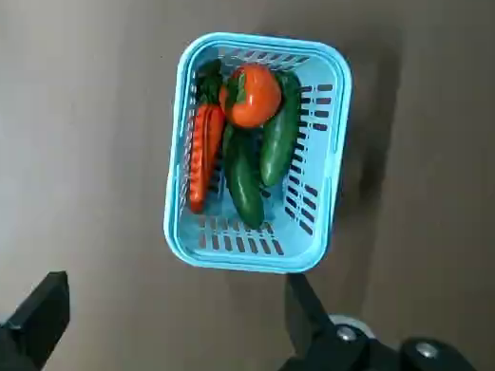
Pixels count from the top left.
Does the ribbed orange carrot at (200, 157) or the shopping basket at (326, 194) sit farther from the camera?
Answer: ribbed orange carrot
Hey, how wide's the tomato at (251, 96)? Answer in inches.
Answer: 3.3
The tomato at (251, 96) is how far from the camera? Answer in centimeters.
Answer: 48.4
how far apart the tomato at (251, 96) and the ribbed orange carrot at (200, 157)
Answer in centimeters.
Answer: 11.8
